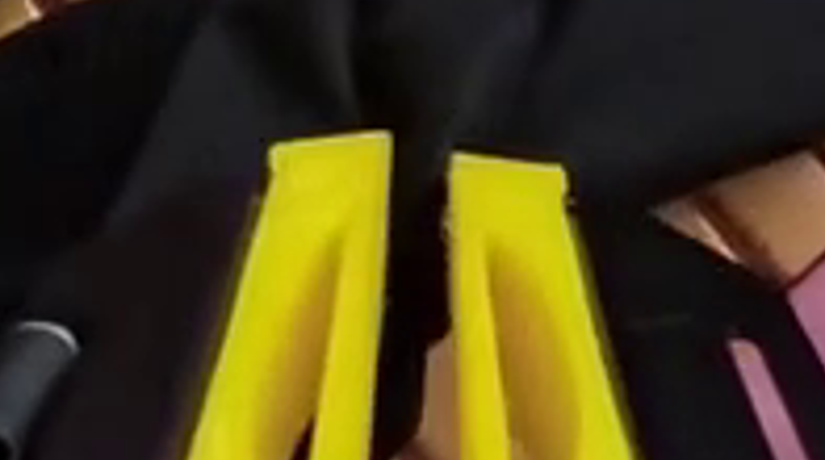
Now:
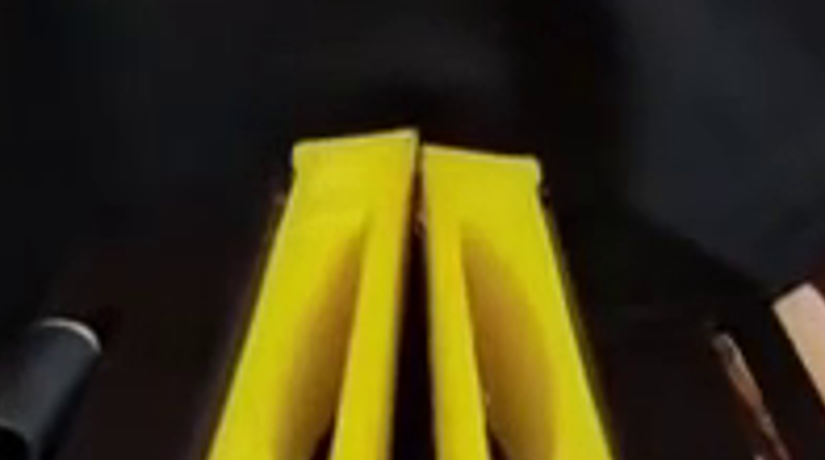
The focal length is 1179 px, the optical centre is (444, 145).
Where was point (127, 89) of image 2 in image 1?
out of view
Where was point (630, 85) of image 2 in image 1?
out of view
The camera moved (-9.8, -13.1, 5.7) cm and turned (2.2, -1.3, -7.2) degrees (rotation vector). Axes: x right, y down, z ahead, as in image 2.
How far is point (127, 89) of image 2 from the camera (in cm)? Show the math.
Match in image 1: out of view, so can't triangulate
Estimated depth ≈ 17.2 cm
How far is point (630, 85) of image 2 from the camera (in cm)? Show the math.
Match in image 1: out of view, so can't triangulate
Estimated depth ≈ 17.9 cm
